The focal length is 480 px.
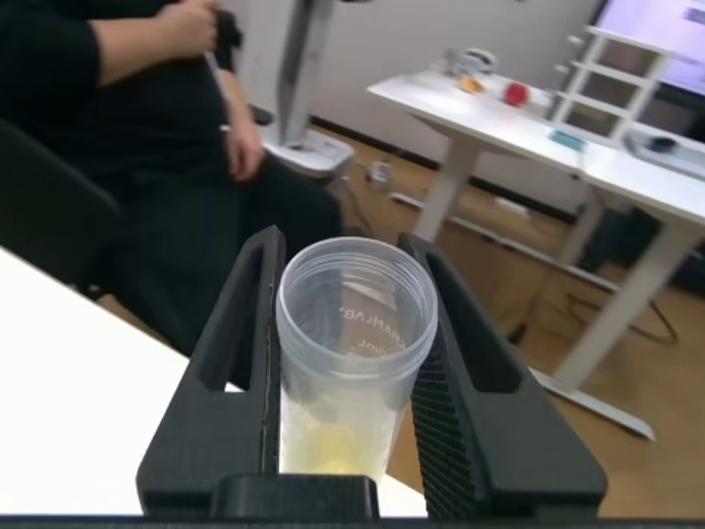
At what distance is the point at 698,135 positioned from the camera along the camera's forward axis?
95.88 inches

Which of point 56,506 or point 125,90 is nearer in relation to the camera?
point 56,506

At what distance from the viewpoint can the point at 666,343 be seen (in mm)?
2076

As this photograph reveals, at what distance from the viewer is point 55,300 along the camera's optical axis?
38.9 cm

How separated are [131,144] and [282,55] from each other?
1168 mm

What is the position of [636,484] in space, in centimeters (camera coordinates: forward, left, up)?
(138.6, -78.0, -60.7)

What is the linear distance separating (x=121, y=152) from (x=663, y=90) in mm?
2436

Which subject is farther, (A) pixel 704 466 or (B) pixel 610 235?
(B) pixel 610 235

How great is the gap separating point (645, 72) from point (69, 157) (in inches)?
61.06

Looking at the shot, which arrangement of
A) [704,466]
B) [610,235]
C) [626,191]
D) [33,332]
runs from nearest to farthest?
[33,332], [626,191], [704,466], [610,235]

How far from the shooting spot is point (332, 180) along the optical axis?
2.064 metres

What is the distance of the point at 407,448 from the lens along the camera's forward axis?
4.112ft

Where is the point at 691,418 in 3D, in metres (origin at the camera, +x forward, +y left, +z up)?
(1.703, -1.127, -0.515)

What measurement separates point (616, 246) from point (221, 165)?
218.7cm

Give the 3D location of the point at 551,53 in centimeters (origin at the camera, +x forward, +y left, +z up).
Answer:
(258.4, -102.2, 109.2)

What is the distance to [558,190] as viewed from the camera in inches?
116.17

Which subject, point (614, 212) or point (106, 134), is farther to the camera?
point (614, 212)

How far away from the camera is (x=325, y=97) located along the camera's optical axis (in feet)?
10.433

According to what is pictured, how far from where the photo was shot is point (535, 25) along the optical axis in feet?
8.382

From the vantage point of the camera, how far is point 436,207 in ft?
4.863

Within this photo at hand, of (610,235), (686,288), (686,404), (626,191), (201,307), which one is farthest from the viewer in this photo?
(686,288)

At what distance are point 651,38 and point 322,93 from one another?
178.1 cm

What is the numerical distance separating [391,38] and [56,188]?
2.630 m
